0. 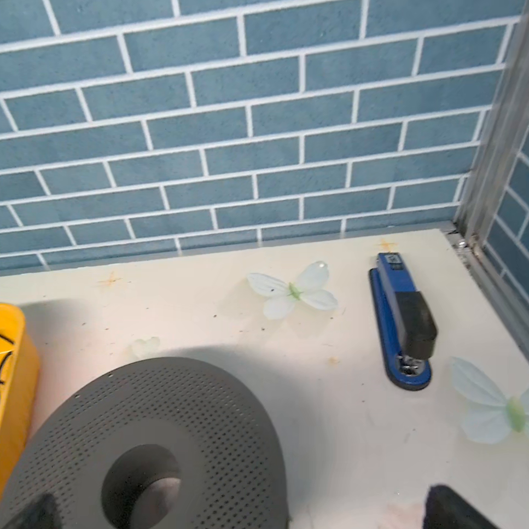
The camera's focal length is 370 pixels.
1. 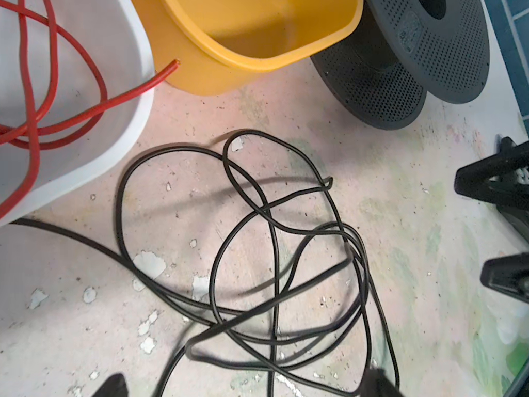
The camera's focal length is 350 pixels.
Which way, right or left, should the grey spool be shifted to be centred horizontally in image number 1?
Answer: Left
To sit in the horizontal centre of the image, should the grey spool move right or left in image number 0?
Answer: Right
